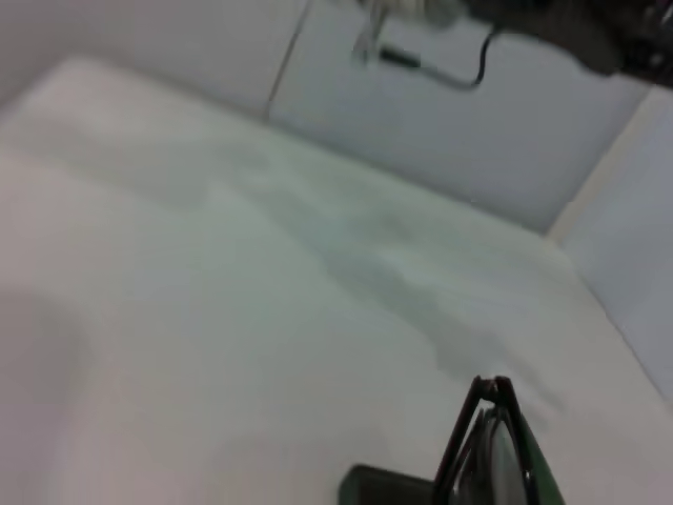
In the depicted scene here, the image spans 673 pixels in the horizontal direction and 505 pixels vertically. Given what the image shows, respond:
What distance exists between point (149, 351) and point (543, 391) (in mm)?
300

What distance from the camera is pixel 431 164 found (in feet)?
2.38

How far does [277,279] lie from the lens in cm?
46.2

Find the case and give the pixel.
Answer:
[383, 488]

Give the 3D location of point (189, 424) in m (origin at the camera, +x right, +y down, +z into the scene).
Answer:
(-0.077, 0.086, 0.321)

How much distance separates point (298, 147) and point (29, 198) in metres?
0.32

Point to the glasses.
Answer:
(486, 448)

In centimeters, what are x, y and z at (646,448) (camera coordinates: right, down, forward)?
(23.6, 15.2, 50.3)

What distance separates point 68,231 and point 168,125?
0.23m

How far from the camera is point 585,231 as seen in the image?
71.4cm

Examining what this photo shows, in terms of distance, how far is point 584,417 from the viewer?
48.9 cm

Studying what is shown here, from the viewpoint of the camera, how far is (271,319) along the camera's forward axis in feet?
1.38

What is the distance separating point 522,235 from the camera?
0.77 m

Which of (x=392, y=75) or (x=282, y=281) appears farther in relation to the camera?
(x=392, y=75)

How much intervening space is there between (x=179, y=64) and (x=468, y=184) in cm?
34.4

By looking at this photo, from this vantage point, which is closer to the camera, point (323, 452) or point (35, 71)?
point (323, 452)

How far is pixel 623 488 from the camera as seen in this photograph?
436 mm

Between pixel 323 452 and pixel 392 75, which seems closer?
pixel 323 452

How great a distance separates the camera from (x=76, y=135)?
20.29 inches
